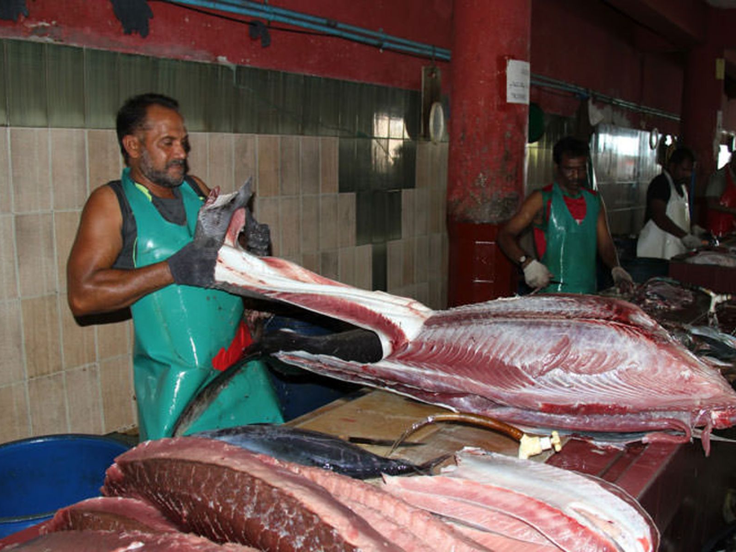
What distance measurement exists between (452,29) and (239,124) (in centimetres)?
256

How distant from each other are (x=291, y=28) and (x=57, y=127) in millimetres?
1934

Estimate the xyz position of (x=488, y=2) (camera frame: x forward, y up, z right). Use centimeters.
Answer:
(549, 221, 98)

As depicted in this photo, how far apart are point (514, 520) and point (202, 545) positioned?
0.63 metres

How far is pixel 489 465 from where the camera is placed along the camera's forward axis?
1578mm

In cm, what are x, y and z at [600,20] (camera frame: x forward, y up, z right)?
(975, 371, 337)

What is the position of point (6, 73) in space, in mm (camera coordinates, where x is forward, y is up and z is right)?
(3184, 930, -1657)

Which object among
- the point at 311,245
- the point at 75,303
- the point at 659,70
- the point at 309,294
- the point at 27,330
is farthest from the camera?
the point at 659,70

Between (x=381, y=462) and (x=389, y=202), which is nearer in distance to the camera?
(x=381, y=462)

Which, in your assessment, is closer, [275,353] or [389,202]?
[275,353]

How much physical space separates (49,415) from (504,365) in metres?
2.55

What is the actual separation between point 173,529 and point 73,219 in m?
2.66

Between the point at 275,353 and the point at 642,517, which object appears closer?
the point at 642,517

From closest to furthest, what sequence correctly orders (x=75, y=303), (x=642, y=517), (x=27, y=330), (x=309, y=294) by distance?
(x=642, y=517), (x=309, y=294), (x=75, y=303), (x=27, y=330)

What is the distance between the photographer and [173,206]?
8.68 ft

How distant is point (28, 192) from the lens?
3.32m

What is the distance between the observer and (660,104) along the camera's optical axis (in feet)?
42.6

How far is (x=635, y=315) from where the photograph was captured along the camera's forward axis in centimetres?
201

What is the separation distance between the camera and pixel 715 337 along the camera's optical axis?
280cm

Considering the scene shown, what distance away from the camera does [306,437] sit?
1.62 meters

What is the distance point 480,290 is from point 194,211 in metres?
3.69

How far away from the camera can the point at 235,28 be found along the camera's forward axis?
4298 mm

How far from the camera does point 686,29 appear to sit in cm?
1058
